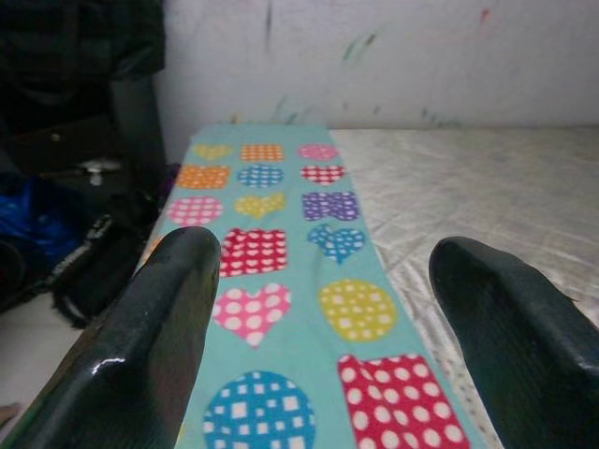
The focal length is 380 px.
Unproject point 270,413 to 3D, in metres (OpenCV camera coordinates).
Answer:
(-0.036, 0.236, 0.460)

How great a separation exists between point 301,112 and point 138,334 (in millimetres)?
1424

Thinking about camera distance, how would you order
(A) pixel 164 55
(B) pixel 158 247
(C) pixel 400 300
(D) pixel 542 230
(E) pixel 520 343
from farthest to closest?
(A) pixel 164 55 > (D) pixel 542 230 > (C) pixel 400 300 > (B) pixel 158 247 > (E) pixel 520 343

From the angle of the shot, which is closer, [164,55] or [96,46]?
[96,46]

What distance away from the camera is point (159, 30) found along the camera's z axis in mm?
1022

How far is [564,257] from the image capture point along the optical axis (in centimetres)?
75.9

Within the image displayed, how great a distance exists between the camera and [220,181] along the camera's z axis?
0.999m

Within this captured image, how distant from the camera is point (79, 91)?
3.159ft

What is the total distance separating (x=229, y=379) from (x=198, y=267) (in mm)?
467

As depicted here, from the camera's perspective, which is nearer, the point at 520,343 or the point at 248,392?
the point at 520,343

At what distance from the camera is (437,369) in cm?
52.5

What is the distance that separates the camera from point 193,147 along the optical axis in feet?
3.894

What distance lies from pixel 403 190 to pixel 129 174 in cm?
78.3

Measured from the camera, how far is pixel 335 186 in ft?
3.299

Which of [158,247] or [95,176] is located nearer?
[158,247]

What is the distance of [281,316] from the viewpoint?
0.598 m

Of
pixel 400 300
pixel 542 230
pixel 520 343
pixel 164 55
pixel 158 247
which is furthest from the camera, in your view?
pixel 164 55

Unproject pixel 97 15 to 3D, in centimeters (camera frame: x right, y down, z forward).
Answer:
(-46.8, -47.4, 87.6)

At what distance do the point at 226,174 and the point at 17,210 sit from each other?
67.7 centimetres

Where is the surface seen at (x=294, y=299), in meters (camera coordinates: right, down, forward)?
(-0.011, 0.131, 0.630)

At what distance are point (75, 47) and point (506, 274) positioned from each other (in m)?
1.079

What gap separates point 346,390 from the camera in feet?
1.599

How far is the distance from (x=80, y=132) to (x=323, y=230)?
71.5cm
